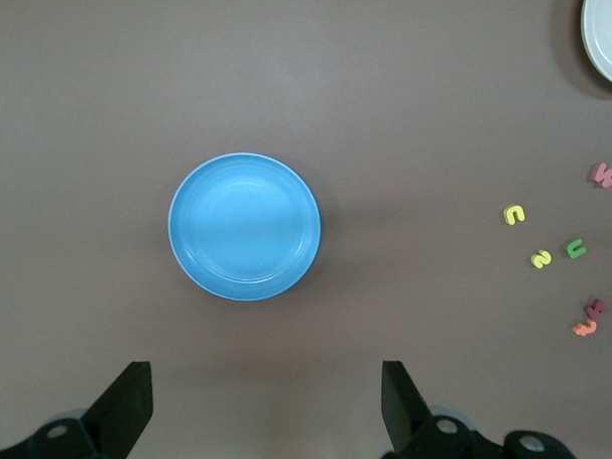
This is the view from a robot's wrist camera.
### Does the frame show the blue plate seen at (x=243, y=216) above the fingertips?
yes

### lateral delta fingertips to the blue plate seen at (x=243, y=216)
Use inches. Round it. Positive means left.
+2

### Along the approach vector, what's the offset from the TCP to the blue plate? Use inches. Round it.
14

